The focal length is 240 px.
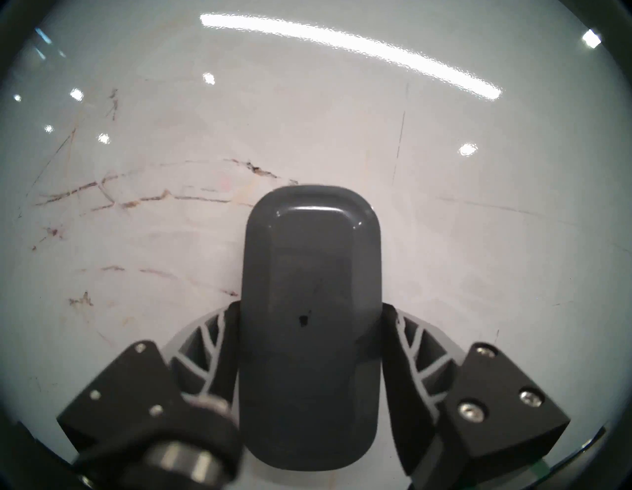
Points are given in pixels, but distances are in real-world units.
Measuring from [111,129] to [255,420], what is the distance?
18.5cm

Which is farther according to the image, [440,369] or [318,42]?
[318,42]

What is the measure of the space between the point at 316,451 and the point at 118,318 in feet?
0.396

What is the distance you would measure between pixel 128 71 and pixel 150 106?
0.152ft

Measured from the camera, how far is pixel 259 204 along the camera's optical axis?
98 mm

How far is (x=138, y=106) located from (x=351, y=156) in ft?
0.455

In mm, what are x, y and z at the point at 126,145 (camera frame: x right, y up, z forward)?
(-115, 60, 128)

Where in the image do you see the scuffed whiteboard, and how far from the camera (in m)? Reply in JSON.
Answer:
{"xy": [480, 257], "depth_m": 0.126}

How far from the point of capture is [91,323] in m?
0.115

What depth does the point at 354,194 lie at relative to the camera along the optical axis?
3.88 inches

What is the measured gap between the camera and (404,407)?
7.0 cm

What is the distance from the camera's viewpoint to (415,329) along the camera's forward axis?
89 millimetres

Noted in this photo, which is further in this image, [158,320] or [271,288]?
[158,320]

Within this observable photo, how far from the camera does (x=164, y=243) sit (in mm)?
122

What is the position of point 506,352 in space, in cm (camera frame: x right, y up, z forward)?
(10.8, -6.1, 12.0)

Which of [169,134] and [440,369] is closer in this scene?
[440,369]

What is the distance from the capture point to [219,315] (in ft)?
0.308

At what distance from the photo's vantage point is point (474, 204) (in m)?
0.130
